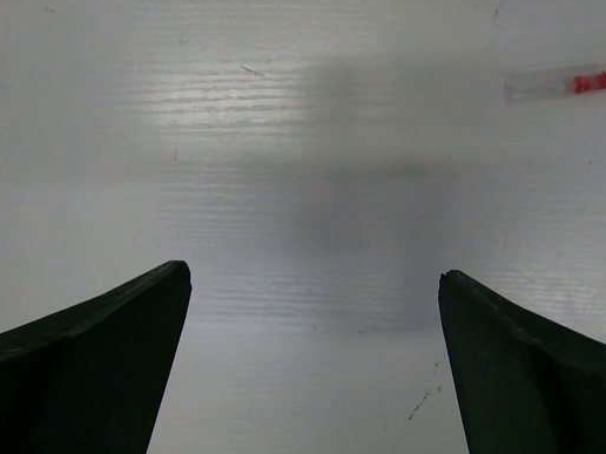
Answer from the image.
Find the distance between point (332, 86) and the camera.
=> Approximately 8.5 in
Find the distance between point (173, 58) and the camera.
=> Approximately 8.5 in
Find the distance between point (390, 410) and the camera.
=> Approximately 10.2 in
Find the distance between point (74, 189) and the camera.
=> Approximately 9.2 in
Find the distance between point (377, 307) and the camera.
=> Approximately 9.6 in
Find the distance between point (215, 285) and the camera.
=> Approximately 9.6 in
